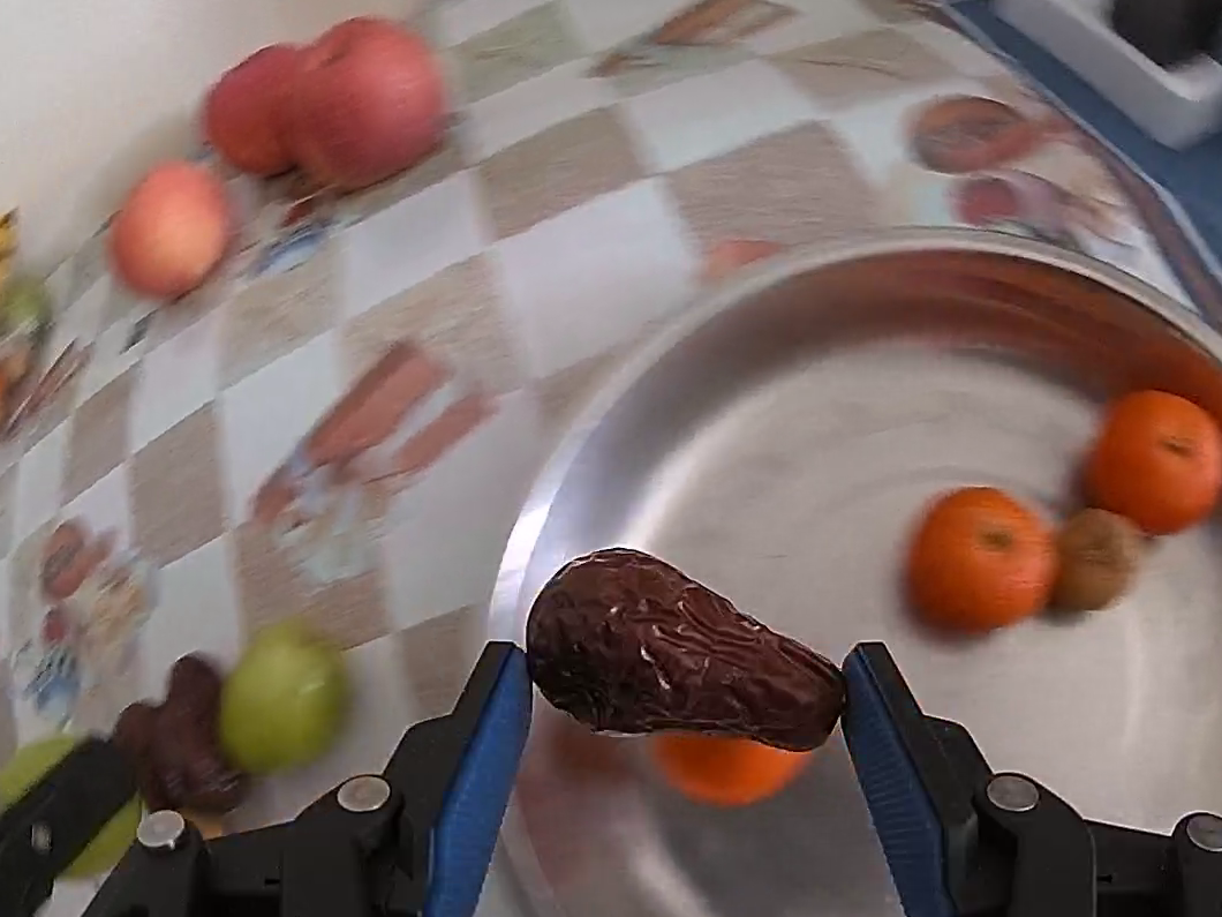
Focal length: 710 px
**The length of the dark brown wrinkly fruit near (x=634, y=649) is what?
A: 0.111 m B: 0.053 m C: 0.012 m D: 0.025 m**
B

